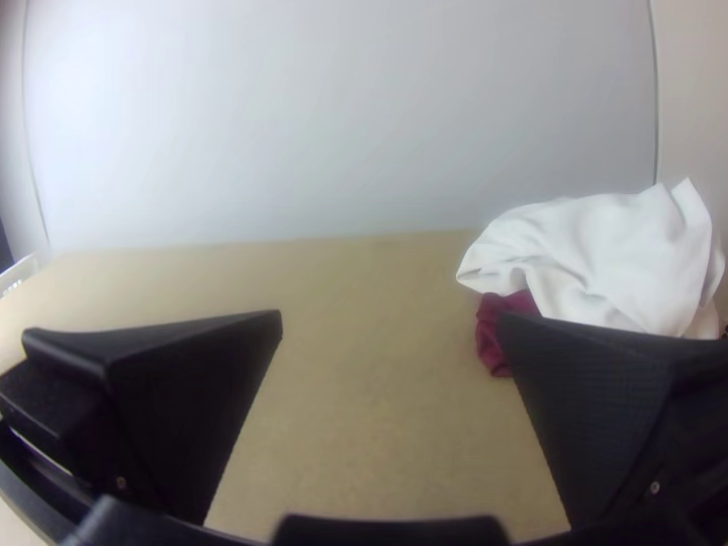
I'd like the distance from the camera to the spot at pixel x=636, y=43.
0.423 meters
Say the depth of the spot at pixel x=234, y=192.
0.674 meters
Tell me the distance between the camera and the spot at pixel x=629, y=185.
0.571 meters
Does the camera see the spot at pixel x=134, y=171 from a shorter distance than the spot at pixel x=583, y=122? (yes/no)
no
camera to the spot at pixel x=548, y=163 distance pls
0.578 meters
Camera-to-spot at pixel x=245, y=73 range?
0.555 meters
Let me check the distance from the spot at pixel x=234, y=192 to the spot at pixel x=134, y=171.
0.291 meters
